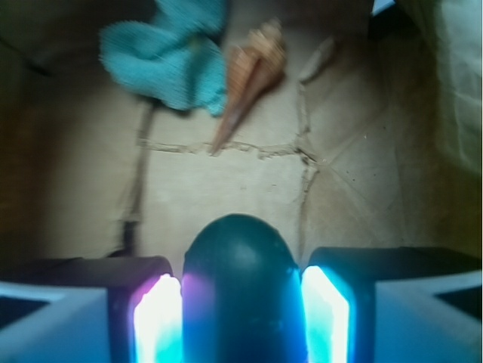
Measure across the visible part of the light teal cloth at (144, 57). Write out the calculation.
True size ≈ 7.5 cm
Edge pixels: (100, 57), (223, 57)
Size in the image = 223 - 100 = 123 px
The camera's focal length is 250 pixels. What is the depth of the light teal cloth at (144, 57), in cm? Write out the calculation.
Distance = focal length × true size / size in the image = 250 × 7.5 / 123 = 15.2 cm
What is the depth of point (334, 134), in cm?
14.5
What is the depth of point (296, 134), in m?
0.150
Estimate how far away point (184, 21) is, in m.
0.134
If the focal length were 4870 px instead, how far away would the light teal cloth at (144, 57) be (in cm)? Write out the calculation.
Distance = focal length × true size / size in the image = 4870 × 7.5 / 123 = 297.0 cm
